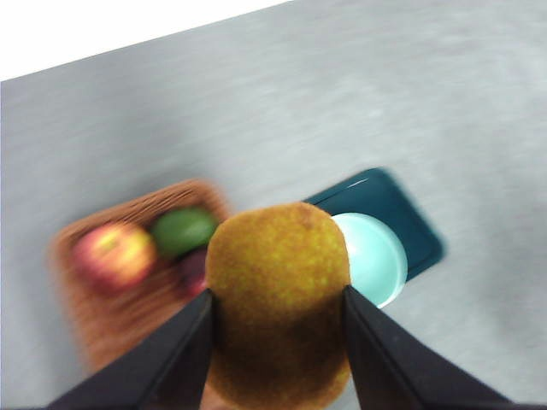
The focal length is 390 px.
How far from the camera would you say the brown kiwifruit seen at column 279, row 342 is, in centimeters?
10.7 cm.
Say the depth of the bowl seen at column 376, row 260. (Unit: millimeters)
499 mm.
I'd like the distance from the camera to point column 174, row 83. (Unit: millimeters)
615 mm.
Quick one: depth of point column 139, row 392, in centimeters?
7.1 cm.
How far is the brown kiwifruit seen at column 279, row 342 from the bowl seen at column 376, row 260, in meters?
0.412 m.
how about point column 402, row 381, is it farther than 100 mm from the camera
No.
